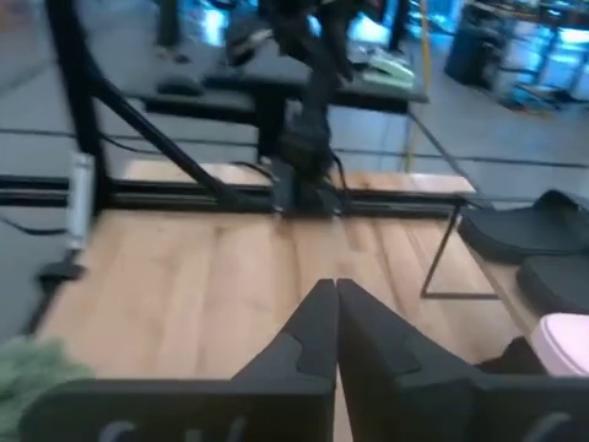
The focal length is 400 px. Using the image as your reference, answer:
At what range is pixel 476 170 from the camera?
2759mm

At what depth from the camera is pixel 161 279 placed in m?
0.585

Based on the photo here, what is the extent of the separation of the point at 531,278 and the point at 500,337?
0.658 ft

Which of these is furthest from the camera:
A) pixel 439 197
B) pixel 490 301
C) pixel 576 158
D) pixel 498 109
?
pixel 498 109

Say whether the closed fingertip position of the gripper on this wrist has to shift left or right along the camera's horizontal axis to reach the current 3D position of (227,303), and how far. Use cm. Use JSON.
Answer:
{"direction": "left", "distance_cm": 10.5}

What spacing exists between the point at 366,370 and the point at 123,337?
494 millimetres

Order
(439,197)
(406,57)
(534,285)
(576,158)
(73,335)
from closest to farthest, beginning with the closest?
(534,285) < (73,335) < (439,197) < (406,57) < (576,158)

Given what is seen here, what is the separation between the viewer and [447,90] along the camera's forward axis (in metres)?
4.231

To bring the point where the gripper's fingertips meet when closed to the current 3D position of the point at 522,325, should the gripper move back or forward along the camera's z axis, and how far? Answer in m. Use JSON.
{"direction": "forward", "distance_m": 0.275}

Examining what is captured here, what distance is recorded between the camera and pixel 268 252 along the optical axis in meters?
0.654

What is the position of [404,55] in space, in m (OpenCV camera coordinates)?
(0.310, -0.465, 1.118)

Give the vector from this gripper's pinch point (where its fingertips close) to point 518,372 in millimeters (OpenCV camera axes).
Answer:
(250, 159, 350)

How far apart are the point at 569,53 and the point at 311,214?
4.524 m

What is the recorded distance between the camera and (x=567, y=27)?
3779 mm

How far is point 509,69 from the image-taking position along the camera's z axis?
4.232 meters

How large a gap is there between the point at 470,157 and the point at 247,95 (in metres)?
2.325

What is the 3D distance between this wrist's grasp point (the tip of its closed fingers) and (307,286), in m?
0.495

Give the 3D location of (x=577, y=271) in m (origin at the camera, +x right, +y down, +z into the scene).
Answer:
(0.288, 0.052, 0.397)

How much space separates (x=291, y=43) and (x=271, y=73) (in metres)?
0.581

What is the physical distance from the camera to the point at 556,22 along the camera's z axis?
12.505ft

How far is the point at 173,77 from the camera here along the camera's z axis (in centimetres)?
105.5

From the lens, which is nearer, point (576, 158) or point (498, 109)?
point (576, 158)

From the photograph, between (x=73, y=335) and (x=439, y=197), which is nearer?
(x=73, y=335)

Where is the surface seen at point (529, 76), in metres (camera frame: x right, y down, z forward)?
(2.486, -1.525, 4.149)

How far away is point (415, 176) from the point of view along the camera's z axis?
2.971 ft

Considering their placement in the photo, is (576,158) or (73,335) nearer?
(73,335)

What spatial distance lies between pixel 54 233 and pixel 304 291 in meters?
0.428
